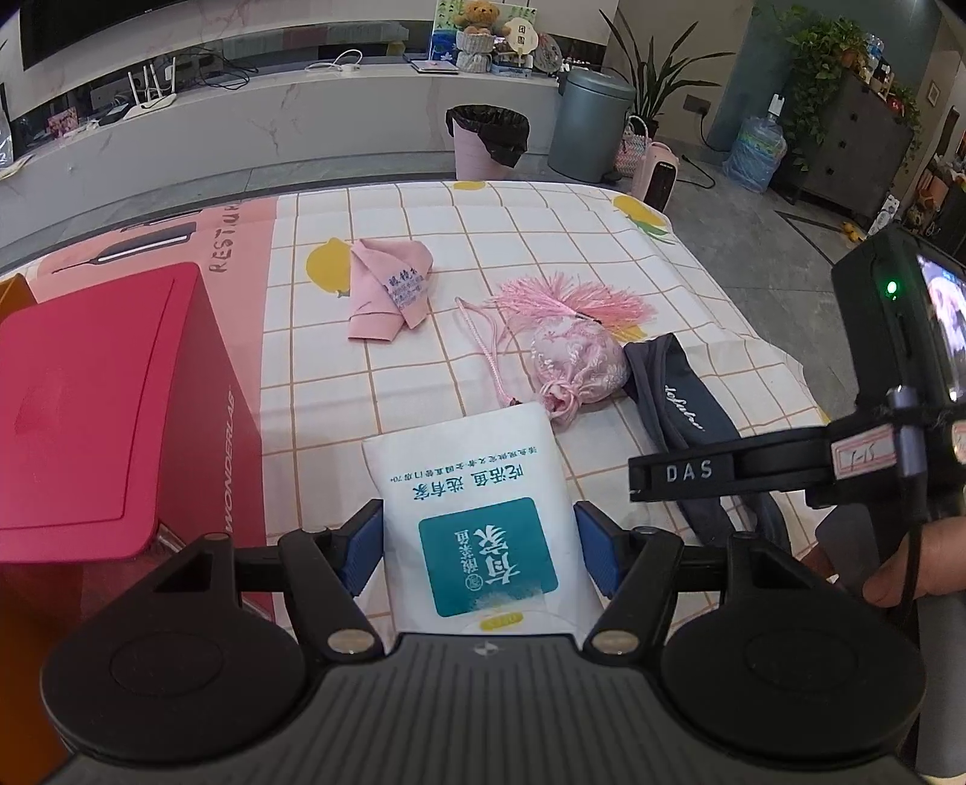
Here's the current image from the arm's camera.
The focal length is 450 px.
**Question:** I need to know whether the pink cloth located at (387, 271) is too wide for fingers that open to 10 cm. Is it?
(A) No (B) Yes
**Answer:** (A)

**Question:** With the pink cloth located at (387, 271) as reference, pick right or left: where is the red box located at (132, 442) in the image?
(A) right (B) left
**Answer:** (B)

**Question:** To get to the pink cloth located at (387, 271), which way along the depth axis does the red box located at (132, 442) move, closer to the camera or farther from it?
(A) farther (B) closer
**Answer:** (A)

